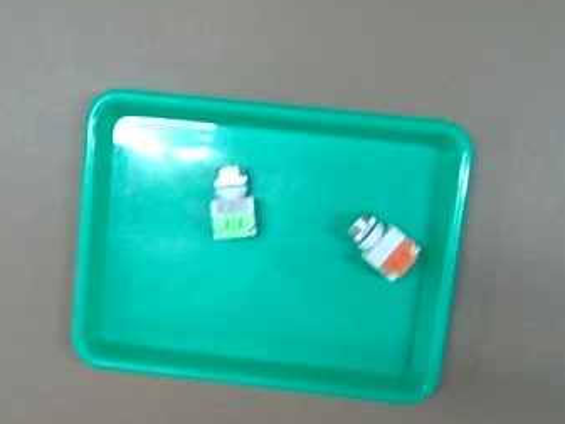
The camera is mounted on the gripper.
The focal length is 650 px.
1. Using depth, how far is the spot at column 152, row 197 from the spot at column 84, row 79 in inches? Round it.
5 in
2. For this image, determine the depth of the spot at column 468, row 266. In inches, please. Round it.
24 in
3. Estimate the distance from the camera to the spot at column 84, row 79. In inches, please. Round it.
23 in
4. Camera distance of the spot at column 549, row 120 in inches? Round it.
24 in
